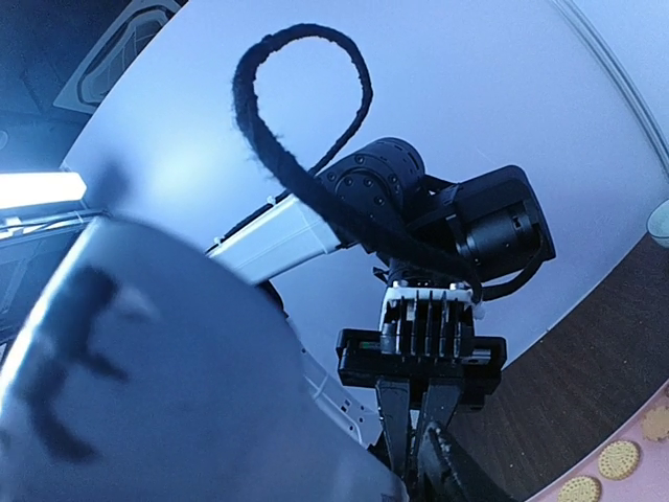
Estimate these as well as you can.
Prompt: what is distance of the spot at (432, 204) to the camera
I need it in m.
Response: 0.236m

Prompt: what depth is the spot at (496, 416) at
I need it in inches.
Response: 18.9in

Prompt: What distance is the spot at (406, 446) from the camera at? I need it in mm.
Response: 167mm

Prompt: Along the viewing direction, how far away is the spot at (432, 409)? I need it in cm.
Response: 17.4cm

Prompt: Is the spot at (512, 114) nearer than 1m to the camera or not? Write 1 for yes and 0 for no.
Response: 1

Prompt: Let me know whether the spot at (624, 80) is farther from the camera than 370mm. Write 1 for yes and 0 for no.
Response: 1

